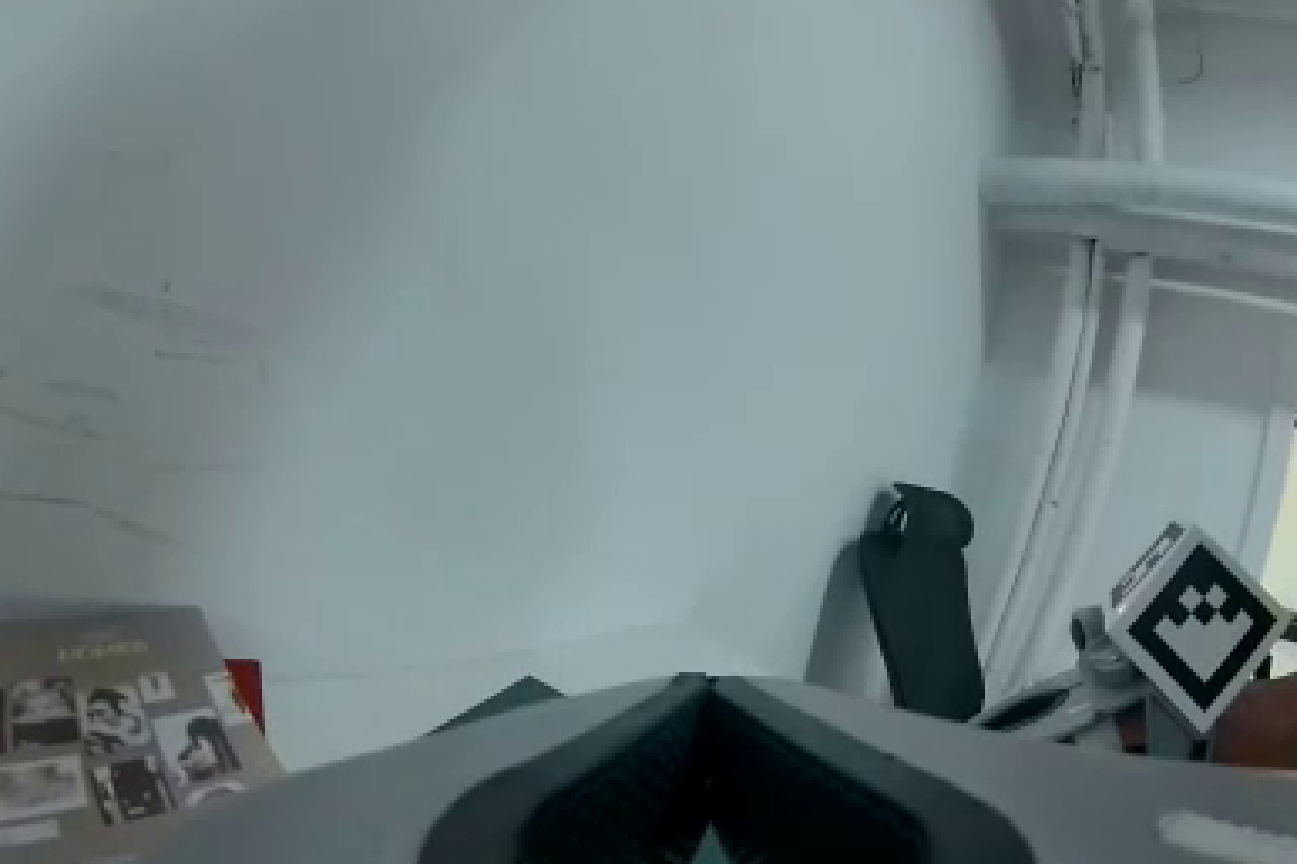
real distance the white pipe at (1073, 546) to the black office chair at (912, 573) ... 69.7 cm
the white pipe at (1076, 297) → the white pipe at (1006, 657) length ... 123.5 cm
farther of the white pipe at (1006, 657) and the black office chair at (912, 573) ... The white pipe
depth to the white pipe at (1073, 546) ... 137.0 cm
